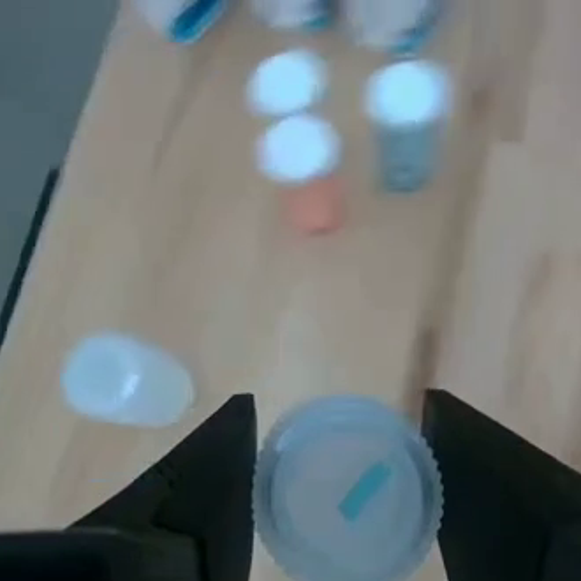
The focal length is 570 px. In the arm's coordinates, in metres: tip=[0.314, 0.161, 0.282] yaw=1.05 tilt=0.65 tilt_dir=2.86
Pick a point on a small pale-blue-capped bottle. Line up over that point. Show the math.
Small pale-blue-capped bottle: pixel (345, 502)
Where the gripper would land: (332, 424)
Error right in the picture ~ 0.003 m
Error up in the picture ~ -0.014 m
Picture right, in the arm's axes = (cos(yaw), sin(yaw)) = (cos(1.05), sin(1.05)) = (0.498, 0.867)
Picture up, in the arm's axes = (-sin(yaw), cos(yaw)) = (-0.867, 0.498)
Move = error right * picture right + error up * picture up = 0.003 * (0.498, 0.867) + (-0.014) * (-0.867, 0.498) = (0.014, -0.004) m
Goal = tip + move = (0.314, 0.161) + (0.014, -0.004) = (0.328, 0.157) m
Length of the move = sqrt(0.014**2 + (-0.004)**2) = 0.015 m
Lined up before moving (within 0.02 m)? 0.015 < 0.02, so yes
